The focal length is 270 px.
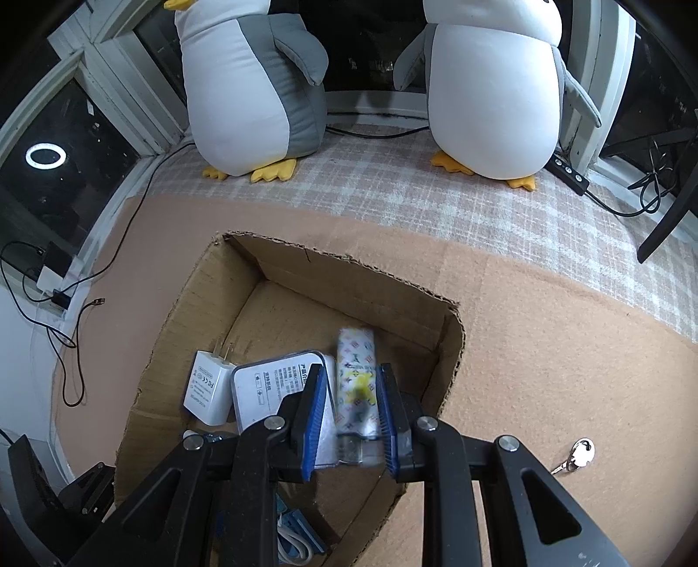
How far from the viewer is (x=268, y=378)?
5.99 inches

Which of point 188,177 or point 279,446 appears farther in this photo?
point 188,177

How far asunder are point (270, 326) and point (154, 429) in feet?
0.435

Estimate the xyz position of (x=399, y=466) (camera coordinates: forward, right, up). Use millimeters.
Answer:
(65, 14, -46)

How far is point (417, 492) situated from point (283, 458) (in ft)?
0.402

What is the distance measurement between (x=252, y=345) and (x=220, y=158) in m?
0.220

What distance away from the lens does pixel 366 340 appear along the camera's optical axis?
0.537ft

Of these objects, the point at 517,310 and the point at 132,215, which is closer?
the point at 517,310

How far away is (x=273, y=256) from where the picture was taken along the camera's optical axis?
170 millimetres

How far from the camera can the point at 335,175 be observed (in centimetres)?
25.3

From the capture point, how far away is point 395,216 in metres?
0.219

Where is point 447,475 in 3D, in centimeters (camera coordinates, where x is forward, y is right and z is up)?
(5.5, 2.5, -4.4)

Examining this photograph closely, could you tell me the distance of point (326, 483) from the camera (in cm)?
14.8

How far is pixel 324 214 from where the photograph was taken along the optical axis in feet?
0.764

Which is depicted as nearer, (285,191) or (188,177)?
(285,191)

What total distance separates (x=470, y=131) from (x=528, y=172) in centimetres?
6.9

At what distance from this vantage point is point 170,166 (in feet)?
1.256

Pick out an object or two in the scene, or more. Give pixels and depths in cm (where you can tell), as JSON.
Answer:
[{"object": "patterned lighter", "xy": [356, 383], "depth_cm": 14.2}, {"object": "cardboard box", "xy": [349, 278], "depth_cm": 14.5}, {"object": "key", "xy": [579, 455]}]
